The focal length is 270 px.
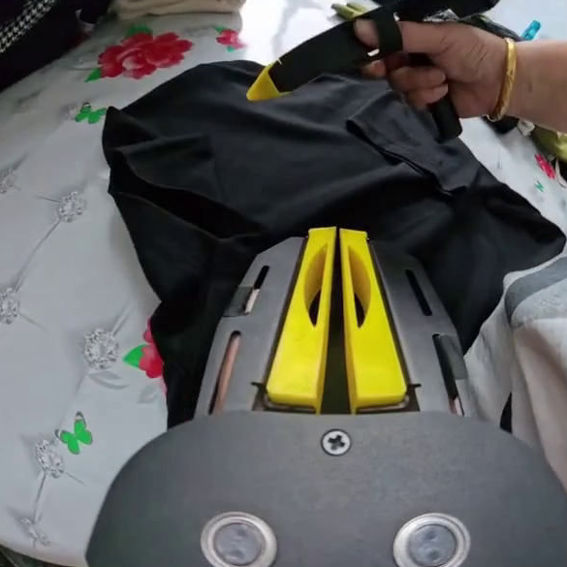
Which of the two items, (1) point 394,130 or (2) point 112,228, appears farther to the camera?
(1) point 394,130

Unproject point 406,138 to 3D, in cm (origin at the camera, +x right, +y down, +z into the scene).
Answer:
(19.2, -23.0, 36.0)

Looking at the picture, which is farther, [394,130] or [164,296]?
[394,130]

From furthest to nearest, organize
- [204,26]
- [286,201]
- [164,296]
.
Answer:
[204,26]
[286,201]
[164,296]

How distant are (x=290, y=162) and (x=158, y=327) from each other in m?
0.248

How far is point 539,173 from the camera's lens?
467 mm

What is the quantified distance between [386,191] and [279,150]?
0.154 meters

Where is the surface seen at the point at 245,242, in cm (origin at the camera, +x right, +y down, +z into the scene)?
(-3.9, -4.0, 27.7)

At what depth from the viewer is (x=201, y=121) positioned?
32.3 centimetres

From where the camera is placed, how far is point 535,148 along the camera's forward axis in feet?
1.646

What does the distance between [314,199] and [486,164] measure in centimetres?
41.3

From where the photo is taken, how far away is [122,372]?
9.82 inches

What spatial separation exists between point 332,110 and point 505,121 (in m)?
0.496

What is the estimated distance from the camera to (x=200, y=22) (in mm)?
406

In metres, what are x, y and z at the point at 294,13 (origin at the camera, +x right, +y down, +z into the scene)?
(-0.014, -0.678, 0.475)

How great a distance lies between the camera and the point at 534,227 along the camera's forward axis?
14.05 inches

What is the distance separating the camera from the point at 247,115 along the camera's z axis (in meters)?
0.332

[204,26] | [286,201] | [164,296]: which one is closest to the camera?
[164,296]

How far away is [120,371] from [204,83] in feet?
1.265

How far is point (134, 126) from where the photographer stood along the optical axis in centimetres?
28.2

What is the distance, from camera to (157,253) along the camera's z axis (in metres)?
0.256

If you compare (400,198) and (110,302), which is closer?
(110,302)

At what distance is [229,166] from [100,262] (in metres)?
0.188
